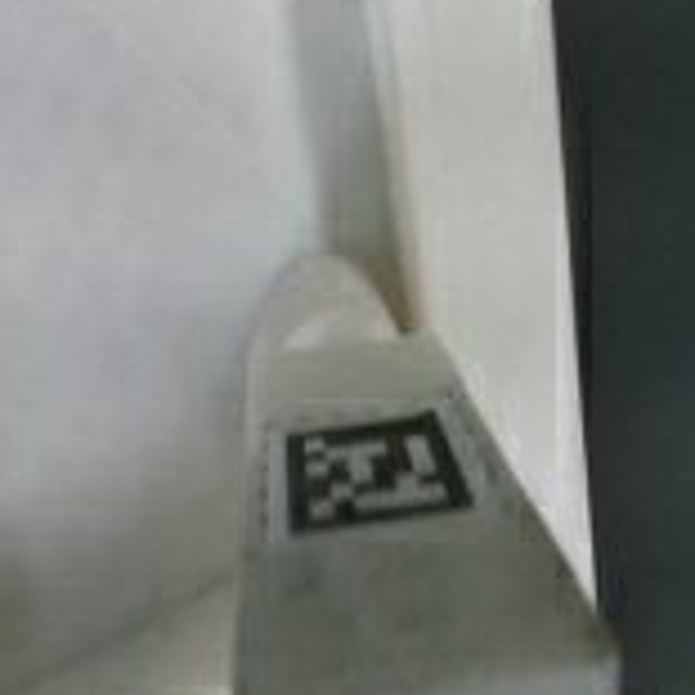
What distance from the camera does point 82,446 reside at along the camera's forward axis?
14.8 cm

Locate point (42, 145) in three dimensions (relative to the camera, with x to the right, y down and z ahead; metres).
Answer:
(-0.059, -0.022, 0.138)

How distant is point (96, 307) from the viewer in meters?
0.144

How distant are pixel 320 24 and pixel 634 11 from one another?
67 millimetres

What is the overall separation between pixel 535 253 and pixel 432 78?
0.026 meters

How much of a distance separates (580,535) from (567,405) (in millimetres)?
16

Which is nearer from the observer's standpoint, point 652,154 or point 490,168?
point 490,168

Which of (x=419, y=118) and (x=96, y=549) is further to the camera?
(x=96, y=549)

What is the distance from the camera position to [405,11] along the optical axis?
11.6 cm

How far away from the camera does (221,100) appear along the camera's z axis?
0.461 feet

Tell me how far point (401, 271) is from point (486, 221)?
2.9 centimetres

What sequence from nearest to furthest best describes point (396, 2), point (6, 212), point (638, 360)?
point (396, 2) < point (6, 212) < point (638, 360)

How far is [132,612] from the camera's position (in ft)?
0.511

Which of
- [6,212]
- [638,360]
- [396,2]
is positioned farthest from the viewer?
[638,360]

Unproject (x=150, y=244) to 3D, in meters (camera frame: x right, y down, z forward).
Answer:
(-0.040, -0.012, 0.143)

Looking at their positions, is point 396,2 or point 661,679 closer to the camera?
point 396,2

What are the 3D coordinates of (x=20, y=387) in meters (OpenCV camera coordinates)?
(-0.067, 0.005, 0.145)

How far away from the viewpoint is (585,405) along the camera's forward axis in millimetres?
165

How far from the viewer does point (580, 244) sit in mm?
158

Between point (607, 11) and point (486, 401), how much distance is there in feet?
0.190

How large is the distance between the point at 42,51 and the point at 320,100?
0.173 ft

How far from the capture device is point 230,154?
0.142 metres

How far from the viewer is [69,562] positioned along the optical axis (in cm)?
15.2
